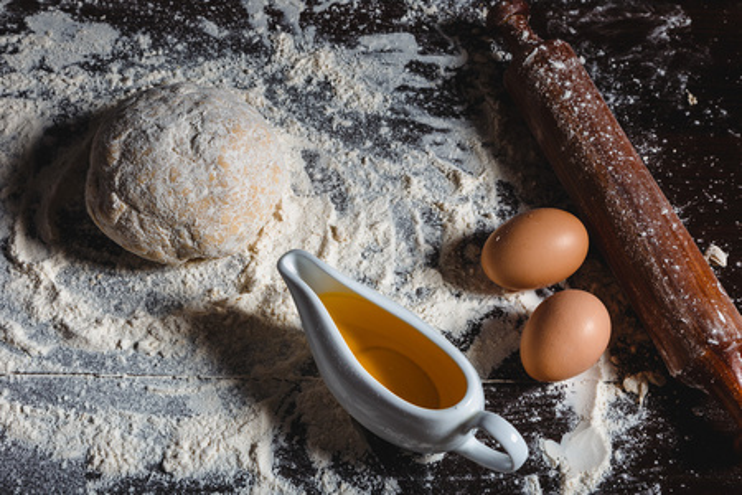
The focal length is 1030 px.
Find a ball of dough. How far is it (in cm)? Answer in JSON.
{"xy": [183, 174], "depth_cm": 54.5}
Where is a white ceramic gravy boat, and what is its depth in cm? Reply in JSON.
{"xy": [394, 360], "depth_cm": 55.8}
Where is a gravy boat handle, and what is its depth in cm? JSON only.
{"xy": [502, 438], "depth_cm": 49.1}
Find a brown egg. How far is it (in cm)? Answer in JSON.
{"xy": [535, 249], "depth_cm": 55.2}
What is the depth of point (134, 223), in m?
0.550
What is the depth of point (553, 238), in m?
0.553
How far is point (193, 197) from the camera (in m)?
0.546
